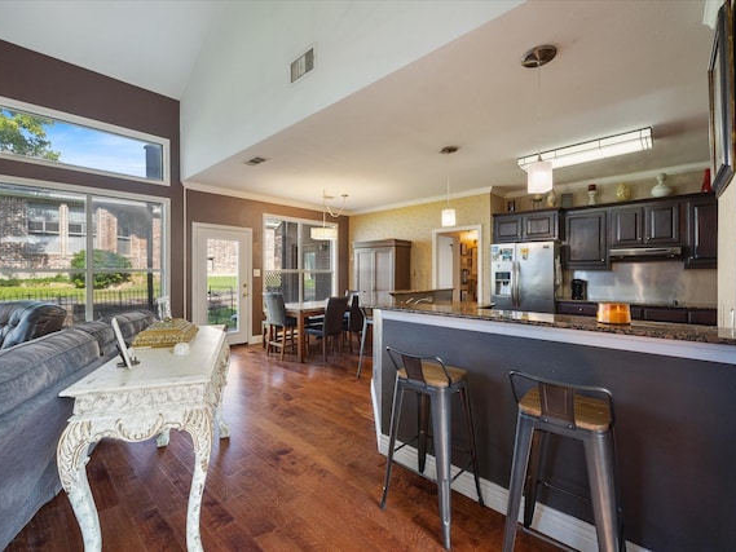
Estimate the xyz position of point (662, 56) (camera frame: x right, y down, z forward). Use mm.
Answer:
(1859, -1390, 2217)

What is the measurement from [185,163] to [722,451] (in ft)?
19.3

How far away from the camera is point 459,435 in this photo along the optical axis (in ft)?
6.78

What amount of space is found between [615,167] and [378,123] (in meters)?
3.32

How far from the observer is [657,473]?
4.74 feet

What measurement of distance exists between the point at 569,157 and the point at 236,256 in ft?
16.4

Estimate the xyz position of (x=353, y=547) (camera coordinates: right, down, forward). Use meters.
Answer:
(-0.07, 1.26, 1.57)

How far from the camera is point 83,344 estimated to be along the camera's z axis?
1.70m

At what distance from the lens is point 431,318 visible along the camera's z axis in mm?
2193

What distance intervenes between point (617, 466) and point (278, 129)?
3.45 meters

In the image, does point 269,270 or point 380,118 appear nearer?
point 380,118

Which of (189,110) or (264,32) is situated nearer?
(264,32)

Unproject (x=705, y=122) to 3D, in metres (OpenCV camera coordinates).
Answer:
(3.04, -1.39, 3.18)

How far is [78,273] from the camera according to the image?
13.9ft

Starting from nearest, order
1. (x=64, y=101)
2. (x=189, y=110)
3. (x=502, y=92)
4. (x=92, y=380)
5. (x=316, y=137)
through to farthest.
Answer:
(x=92, y=380)
(x=502, y=92)
(x=316, y=137)
(x=64, y=101)
(x=189, y=110)

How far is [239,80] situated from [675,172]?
5.47m

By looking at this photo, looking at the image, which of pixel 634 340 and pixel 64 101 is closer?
pixel 634 340

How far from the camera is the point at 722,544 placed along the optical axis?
4.36 feet

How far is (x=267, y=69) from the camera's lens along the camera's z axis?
11.4ft

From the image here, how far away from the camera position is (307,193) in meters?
5.89

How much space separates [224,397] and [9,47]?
4.60m

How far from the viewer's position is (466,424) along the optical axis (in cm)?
202

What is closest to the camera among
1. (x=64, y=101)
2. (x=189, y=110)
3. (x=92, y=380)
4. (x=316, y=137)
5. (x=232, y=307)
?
(x=92, y=380)
